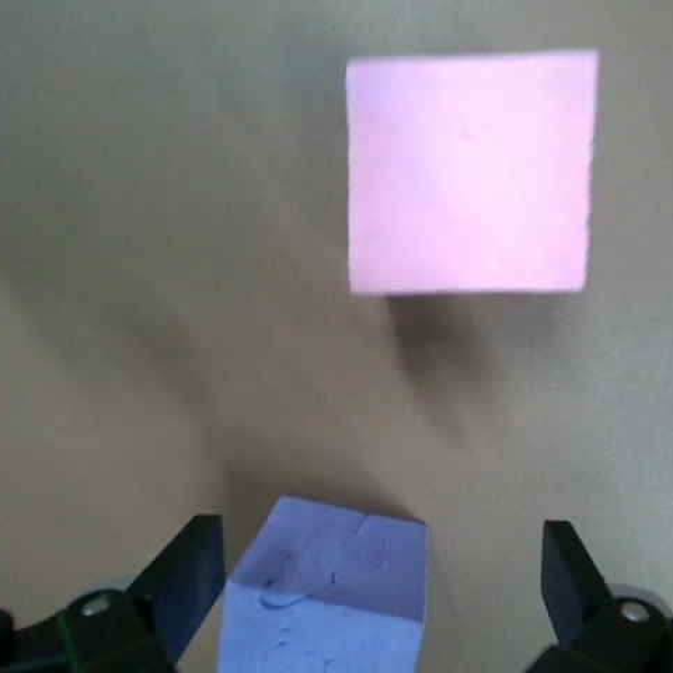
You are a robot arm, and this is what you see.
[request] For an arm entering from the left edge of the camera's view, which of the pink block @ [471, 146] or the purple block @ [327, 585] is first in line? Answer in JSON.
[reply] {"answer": "the purple block"}
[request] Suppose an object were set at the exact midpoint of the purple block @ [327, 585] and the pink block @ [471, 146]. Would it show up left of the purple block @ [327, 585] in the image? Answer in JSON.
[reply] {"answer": "no"}
